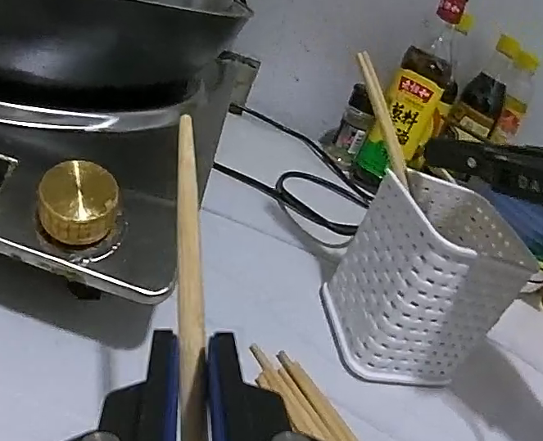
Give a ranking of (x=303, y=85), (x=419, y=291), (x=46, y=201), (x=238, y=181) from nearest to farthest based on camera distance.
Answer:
(x=46, y=201), (x=419, y=291), (x=238, y=181), (x=303, y=85)

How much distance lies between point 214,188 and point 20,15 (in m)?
0.269

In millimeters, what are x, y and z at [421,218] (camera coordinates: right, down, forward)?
(89, -1, 289)

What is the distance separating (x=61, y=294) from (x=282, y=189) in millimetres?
260

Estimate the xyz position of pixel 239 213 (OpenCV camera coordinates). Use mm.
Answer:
(-28, -7, 450)

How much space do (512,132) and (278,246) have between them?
0.429 metres

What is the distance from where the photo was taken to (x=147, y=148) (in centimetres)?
31.1

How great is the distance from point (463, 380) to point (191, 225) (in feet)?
1.007

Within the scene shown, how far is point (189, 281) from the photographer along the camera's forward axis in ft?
0.464

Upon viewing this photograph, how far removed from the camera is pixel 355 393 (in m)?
0.316

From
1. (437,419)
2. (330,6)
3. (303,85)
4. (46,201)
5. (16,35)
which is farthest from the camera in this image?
(303,85)

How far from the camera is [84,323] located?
0.276 m

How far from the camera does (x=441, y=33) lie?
1.754ft

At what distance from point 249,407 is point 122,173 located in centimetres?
20.9

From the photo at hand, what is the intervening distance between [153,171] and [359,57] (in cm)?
15.7

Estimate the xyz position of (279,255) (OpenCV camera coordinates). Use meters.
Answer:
(0.007, 0.029, 0.417)

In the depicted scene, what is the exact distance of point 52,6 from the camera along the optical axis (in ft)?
0.746

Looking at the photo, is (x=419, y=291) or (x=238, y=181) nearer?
(x=419, y=291)

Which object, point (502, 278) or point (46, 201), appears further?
point (502, 278)

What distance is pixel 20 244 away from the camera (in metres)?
0.220

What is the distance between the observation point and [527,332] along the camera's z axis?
18.63 inches

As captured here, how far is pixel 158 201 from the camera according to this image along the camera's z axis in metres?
0.269

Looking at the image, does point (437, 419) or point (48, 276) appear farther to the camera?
point (437, 419)
